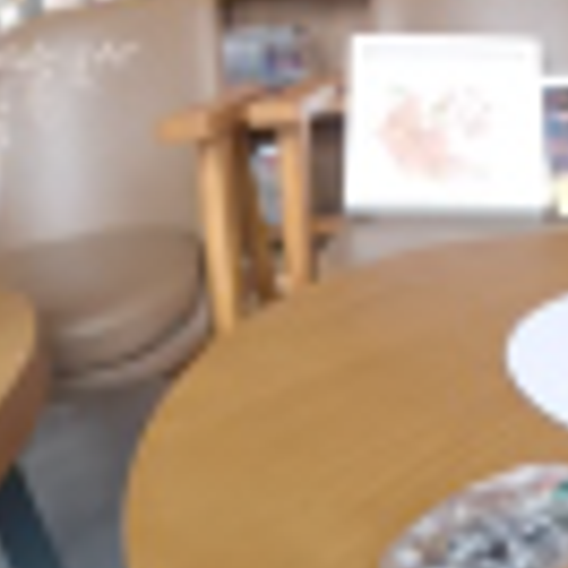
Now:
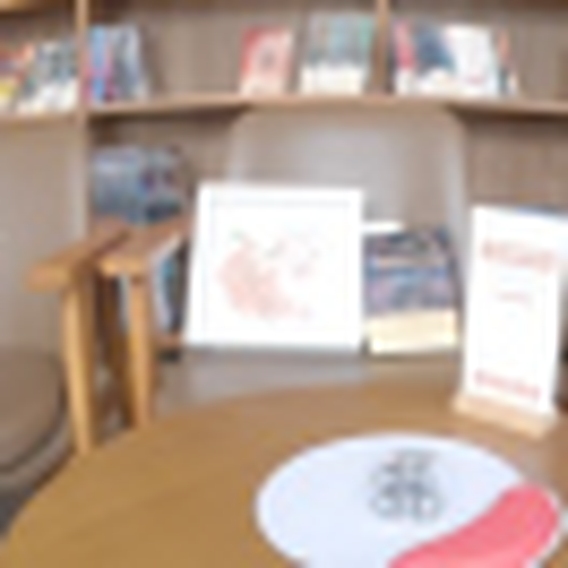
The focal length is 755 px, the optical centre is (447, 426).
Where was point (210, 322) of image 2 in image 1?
[372, 184]
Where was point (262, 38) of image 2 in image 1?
out of view
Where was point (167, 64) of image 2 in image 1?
out of view
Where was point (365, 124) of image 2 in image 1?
out of view
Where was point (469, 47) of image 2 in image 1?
out of view
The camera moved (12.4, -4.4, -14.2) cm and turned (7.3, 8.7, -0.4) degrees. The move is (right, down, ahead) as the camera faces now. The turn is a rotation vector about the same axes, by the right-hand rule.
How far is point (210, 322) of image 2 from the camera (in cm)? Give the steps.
Match in image 1: (372, 184)
Lens distortion: too large to triangulate
Estimated depth ≈ 120.5 cm
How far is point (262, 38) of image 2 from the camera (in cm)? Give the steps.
Match in image 1: out of view, so can't triangulate
Estimated depth ≈ 208.9 cm
